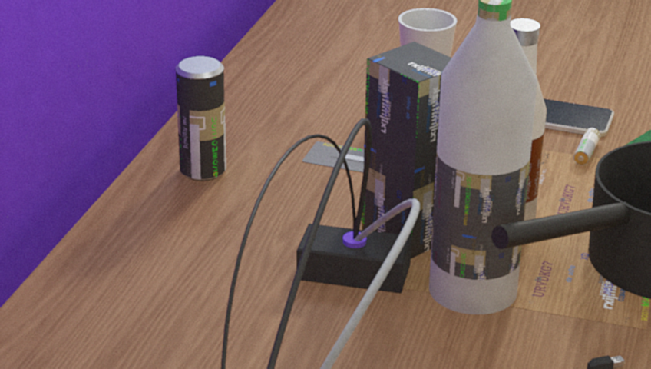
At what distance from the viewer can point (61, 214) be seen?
1614 millimetres

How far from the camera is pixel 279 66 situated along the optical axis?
188.8cm

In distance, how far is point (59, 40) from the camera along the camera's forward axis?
5.059ft

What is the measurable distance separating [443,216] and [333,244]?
12.8 centimetres

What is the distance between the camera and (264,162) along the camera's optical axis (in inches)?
65.06

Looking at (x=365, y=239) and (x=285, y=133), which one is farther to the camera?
(x=285, y=133)

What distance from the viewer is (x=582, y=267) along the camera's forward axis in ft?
4.801

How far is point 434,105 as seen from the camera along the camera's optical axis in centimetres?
140.2

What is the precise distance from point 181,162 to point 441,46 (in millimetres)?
360

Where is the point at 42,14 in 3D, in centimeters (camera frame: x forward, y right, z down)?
(149.4, -29.7, -17.8)

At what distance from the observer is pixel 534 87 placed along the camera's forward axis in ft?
4.247

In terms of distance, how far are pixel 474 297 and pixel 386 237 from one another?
0.117m

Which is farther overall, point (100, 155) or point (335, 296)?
point (100, 155)

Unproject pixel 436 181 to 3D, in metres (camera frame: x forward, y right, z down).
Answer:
(1.357, 0.106, -0.003)

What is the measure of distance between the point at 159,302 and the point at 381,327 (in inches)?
8.70

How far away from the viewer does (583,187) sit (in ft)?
5.281

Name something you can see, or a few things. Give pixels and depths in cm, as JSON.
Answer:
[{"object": "battery", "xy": [586, 146], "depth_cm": 166.0}, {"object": "plug", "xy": [606, 362], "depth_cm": 129.8}]

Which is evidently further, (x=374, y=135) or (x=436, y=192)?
(x=374, y=135)
